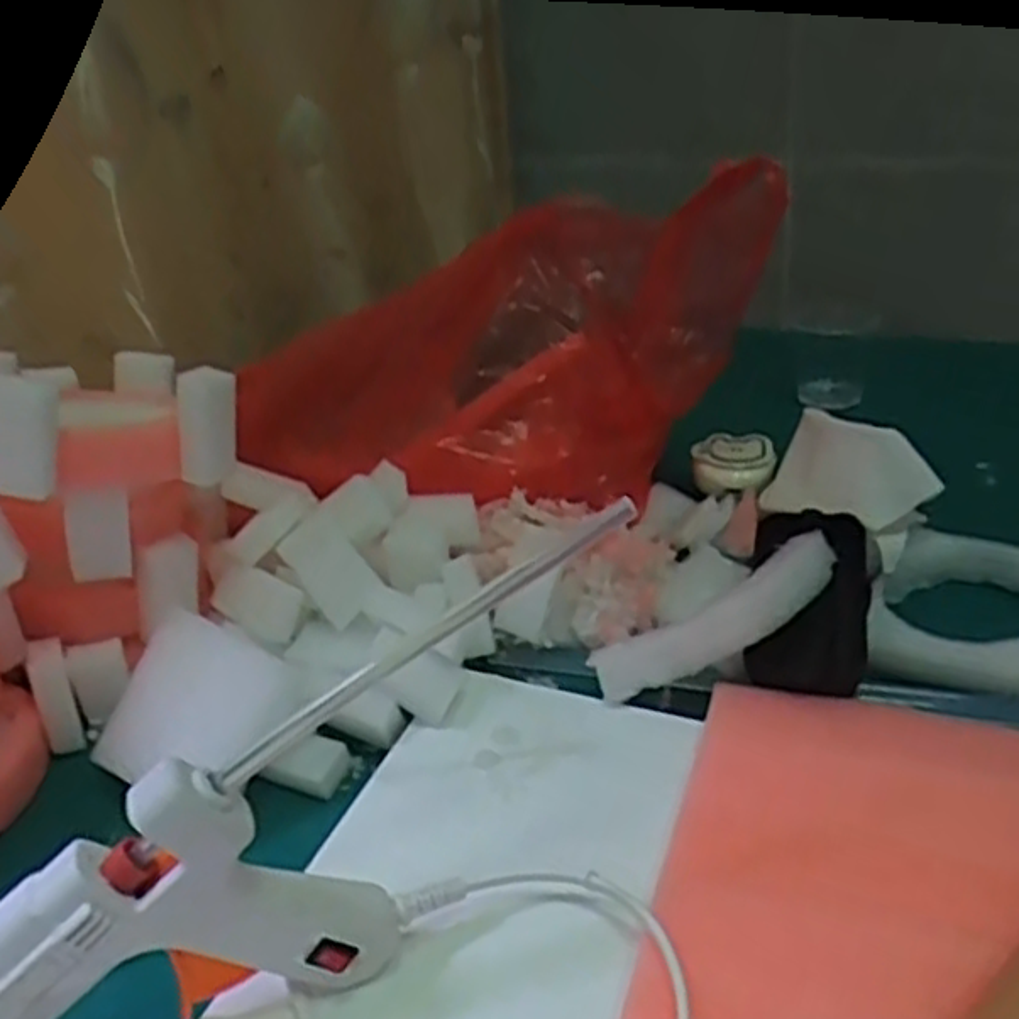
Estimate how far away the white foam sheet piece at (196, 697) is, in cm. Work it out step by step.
Edge pixels: (212, 621), (128, 783)
Real size ≈ 7.7 cm
Apparent size = √((212 - 128)² + (783 - 621)²) = 182 px
Focal length ≈ 1040 px
Depth = focal length · real size / apparent size = 1040 · 7.7 / 182 = 44.0 cm
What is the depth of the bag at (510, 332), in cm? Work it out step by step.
Edge pixels: (236, 405), (756, 287)
Real size ≈ 29.0 cm
Apparent size = √((756 - 236)² + (405 - 287)²) = 533 px
Depth = focal length · real size / apparent size = 1040 · 29.0 / 533 = 56.6 cm
